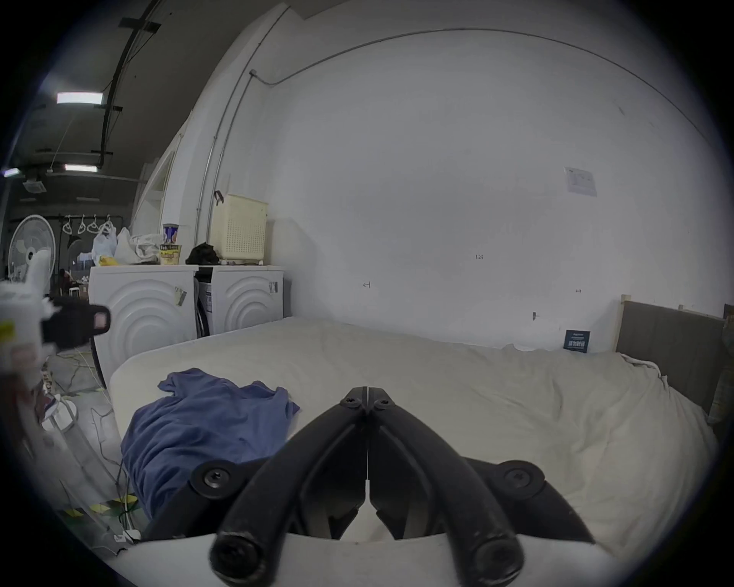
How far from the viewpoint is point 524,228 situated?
3.031 ft

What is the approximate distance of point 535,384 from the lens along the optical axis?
1.746 feet

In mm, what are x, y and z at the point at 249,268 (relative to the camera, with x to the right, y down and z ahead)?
(-704, -151, 1176)

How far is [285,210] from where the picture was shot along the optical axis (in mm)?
1604

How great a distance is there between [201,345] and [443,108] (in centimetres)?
187.3

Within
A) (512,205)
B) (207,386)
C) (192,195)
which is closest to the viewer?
(207,386)

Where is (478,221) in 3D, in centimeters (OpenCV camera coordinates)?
(60.0, -39.1, 103.2)

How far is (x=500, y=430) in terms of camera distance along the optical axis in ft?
1.190

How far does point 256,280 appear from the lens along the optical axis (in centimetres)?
123.9

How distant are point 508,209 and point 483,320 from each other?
621 mm

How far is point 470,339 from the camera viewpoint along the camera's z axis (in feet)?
3.557

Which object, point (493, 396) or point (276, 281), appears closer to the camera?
point (493, 396)

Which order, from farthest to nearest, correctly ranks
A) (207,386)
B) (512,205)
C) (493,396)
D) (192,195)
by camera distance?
(192,195)
(512,205)
(493,396)
(207,386)

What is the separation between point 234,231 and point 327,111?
1.251 m

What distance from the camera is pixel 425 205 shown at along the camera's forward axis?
1149mm

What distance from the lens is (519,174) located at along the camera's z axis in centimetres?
89.5

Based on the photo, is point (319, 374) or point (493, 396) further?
point (319, 374)

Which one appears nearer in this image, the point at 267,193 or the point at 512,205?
the point at 512,205

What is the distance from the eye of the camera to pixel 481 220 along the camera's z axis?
1.024 m

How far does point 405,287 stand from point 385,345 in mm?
408

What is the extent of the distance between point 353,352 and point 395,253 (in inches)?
25.97

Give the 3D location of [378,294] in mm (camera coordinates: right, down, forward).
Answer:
(70, 2, 1305)

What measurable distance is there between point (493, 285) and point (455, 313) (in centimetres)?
25.8
